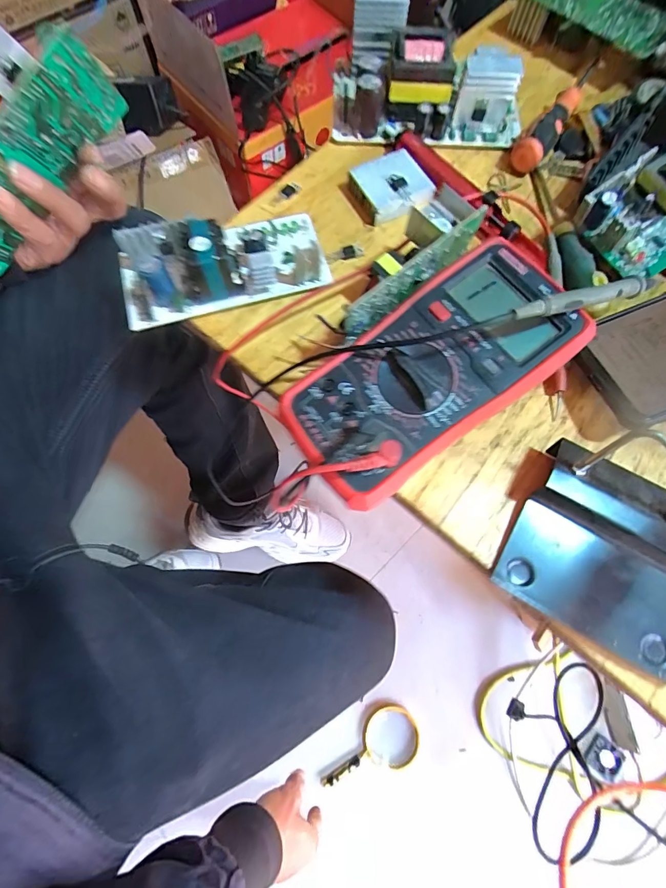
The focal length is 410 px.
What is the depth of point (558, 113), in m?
0.349
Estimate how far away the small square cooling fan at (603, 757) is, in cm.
67.4
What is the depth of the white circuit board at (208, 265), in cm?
29.1
